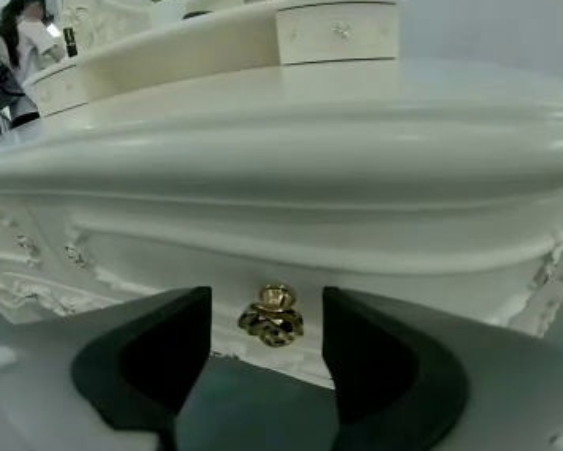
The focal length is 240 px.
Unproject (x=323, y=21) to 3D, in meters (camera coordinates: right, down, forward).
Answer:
(0.060, -0.257, 0.236)

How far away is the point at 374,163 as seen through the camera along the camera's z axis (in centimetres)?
5.5

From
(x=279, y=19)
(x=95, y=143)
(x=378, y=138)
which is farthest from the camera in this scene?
(x=279, y=19)

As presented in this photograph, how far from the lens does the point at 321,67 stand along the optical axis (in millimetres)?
226

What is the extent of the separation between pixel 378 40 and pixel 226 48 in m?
0.230

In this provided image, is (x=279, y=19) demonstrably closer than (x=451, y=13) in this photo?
Yes

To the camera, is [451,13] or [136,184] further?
[451,13]

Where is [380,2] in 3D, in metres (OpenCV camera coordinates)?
(0.136, -0.275, 0.213)

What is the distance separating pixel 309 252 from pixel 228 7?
0.444m

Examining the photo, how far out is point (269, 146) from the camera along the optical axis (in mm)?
58

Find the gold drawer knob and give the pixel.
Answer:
(271,314)

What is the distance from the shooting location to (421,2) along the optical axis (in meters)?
0.330

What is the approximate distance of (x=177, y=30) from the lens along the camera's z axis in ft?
0.842

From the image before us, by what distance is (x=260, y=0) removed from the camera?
252 millimetres

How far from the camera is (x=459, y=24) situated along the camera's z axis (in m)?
0.329

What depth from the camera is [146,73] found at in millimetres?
338

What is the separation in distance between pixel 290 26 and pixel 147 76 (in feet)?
0.931

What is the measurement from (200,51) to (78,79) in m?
0.255
